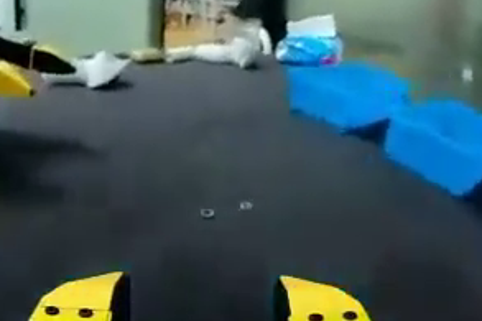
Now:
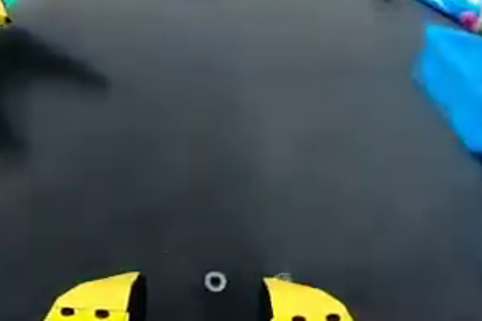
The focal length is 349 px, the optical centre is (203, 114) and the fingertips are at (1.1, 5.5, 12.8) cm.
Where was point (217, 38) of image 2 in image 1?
[150, 114]
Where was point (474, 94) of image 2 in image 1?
[335, 97]
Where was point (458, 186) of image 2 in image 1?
[341, 161]
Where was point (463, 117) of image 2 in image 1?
[331, 114]
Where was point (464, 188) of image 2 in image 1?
[345, 159]
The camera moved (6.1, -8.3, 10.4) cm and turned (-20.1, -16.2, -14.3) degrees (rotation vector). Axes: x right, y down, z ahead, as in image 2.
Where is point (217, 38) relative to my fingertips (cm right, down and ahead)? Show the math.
Same point in image 1: (150, 114)
Lens distortion: small
Without the rotation = (150, 114) rotated by (20.1, 16.2, 14.3) degrees = (267, -15)
Parallax in y = -15 - 38 = -53 px
Pixels from centre = -15 - 114 = -129 px
Depth = (focal length * move down - pixels from centre * move ahead) / parallax = (349 * (-8.3) - (-129) * 10.4) / (-53) = (-2896.7 - (-1341.6)) / (-53) = -1555.1 / (-53) = 29.3 cm
Right of the camera = (x - centre x) * depth / focal length = (217 - 203) * 29.3 / 349 = 1.2 cm
Down from the camera = (y - centre y) * depth / focal length = (38 - 114) * 29.3 / 349 = -6.4 cm
Offset = (right, down, depth) - fingertips = (1.2, -6.4, 29.3) - (1.1, 5.5, 12.8) = (0.1, -11.9, 16.5) cm
Between the fingers? no
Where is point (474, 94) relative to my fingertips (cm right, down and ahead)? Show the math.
Same point in image 1: (335, 97)
Lens distortion: large, but it has little effect on this depth
Without the rotation = (335, 97) rotated by (20.1, 16.2, 14.3) degrees = (498, 10)
Parallax in y = 10 - 94 = -84 px
Pixels from centre = 10 - 114 = -104 px
Depth = (focal length * move down - pixels from centre * move ahead) / parallax = (349 * (-8.3) - (-104) * 10.4) / (-84) = (-2896.7 - (-1081.6)) / (-84) = -1815.1 / (-84) = 21.6 cm
Right of the camera: about 21.6 cm
Down from the camera: about -1.6 cm
Offset = (right, down, depth) - fingertips = (21.6, -1.6, 21.6) - (1.1, 5.5, 12.8) = (20.5, -7.1, 8.8) cm
Between the fingers? no
